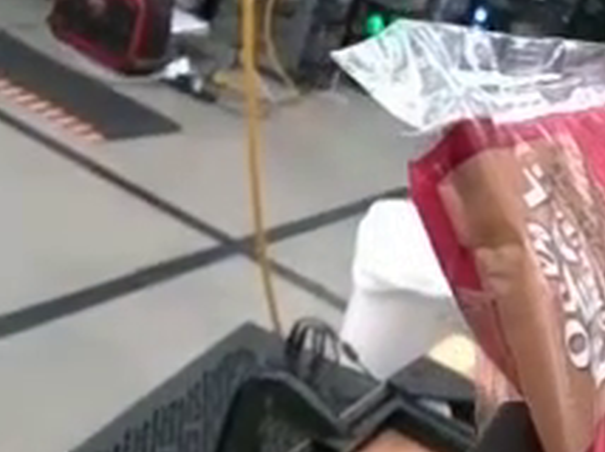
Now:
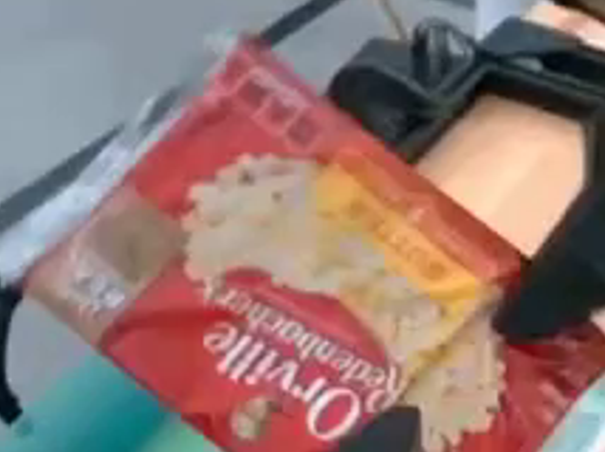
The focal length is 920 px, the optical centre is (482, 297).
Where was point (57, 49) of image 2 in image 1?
out of view
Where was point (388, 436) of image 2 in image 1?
on the gripper
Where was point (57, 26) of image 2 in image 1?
out of view
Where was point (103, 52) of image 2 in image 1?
out of view
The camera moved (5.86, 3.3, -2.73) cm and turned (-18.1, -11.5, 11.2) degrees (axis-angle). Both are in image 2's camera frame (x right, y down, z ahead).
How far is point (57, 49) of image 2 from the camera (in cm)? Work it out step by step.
In image 1: out of view, so can't triangulate
Depth ≈ 226.9 cm
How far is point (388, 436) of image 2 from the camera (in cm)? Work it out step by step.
In image 1: it moves with the camera, so can't triangulate
Depth ≈ 9.6 cm
